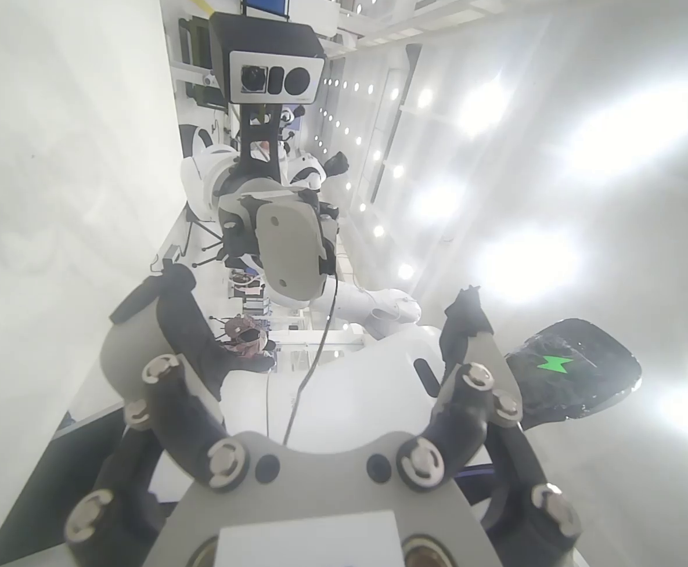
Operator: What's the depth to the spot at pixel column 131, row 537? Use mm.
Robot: The spot at pixel column 131, row 537 sits about 54mm away.
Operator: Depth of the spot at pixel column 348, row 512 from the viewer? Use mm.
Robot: Roughly 50mm.
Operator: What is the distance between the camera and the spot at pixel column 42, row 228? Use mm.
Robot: Estimated at 232mm.
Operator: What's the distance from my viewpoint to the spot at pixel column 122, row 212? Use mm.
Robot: I'd estimate 366mm.
